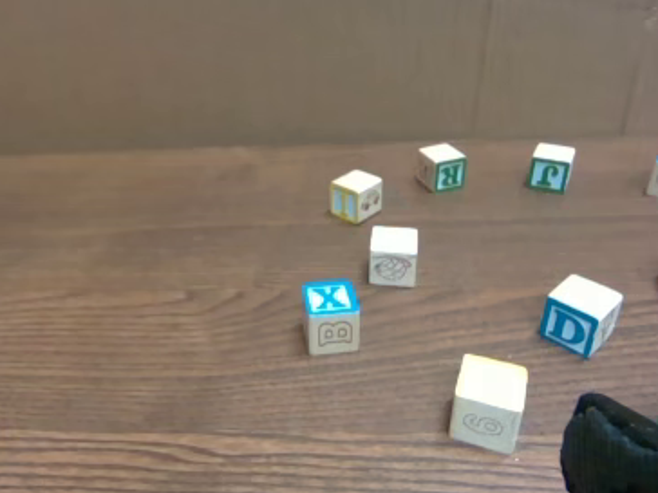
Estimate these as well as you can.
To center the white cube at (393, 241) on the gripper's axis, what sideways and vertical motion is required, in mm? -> The gripper should go 92 mm right and 112 mm down.
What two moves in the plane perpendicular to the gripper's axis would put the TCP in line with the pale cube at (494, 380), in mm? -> The in-plane displacement from the gripper axis to the pale cube at (494, 380) amounts to 115 mm right and 119 mm down.
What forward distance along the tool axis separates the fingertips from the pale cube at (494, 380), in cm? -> Roughly 14.5 cm.
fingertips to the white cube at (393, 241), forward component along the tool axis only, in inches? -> That'd be 10.6 in.
